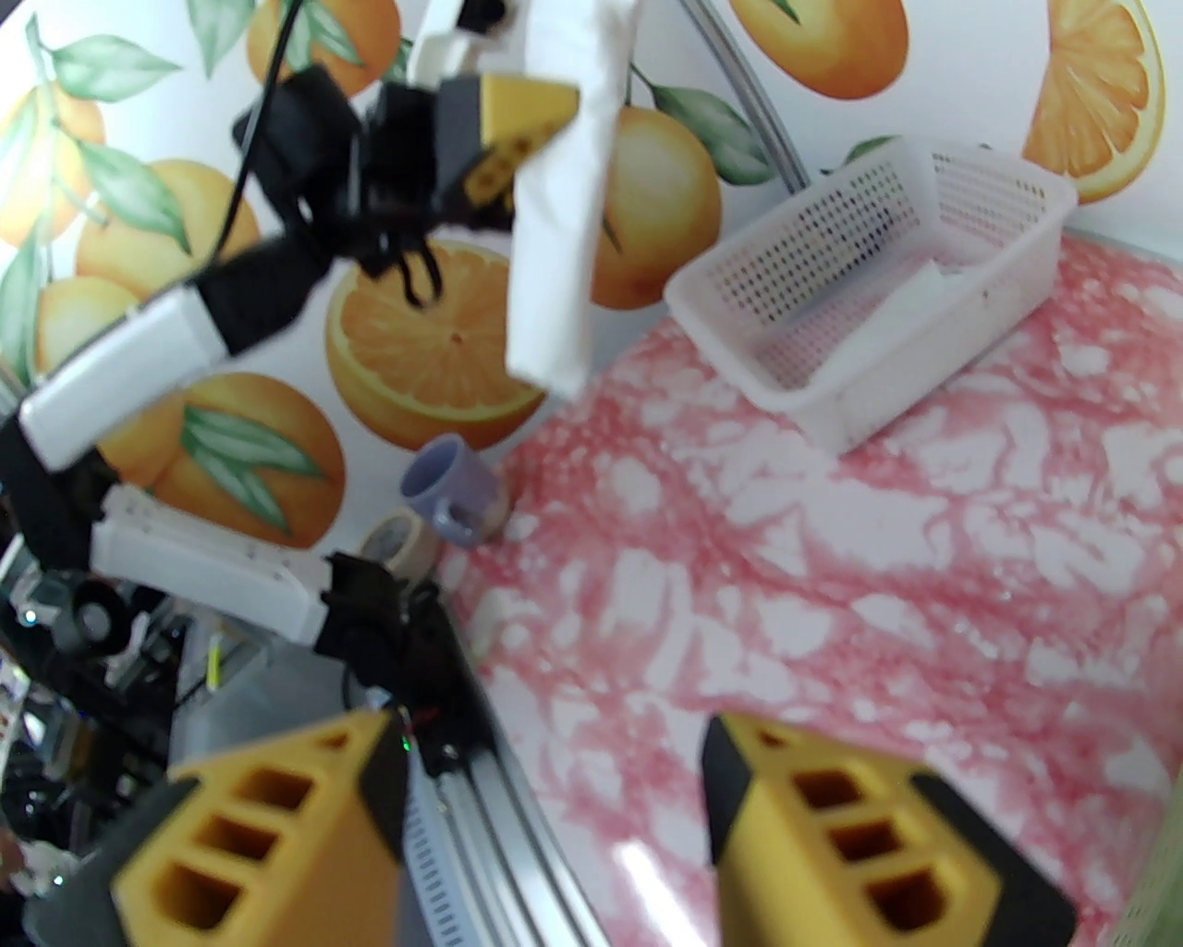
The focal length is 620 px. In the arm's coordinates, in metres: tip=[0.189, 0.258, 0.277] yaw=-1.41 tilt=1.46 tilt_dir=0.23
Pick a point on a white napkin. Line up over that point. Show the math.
White napkin: at (577, 41)
Where the gripper would land: (846, 900)
Offset right in the picture: about 0.065 m, after correcting for the viewing angle (in raw pixels, the point is left of the landing spot)
Offset up in the picture: about 0.211 m
Picture right, in the arm's axes = (cos(yaw), sin(yaw)) = (cos(-1.41), sin(-1.41)) = (0.160, -0.987)
Picture up, in the arm's axes = (-sin(yaw), cos(yaw)) = (0.987, 0.160)
Move = offset right * picture right + offset up * picture up = 0.065 * (0.160, -0.987) + 0.211 * (0.987, 0.160) = (0.219, -0.030) m
Goal = tip + move = (0.189, 0.258) + (0.219, -0.030) = (0.408, 0.228) m
Distance to move = sqrt(0.219^2 + (-0.030)^2) = 0.221 m
Already lined up (within 0.02 m)? 0.221 >= 0.02, so no
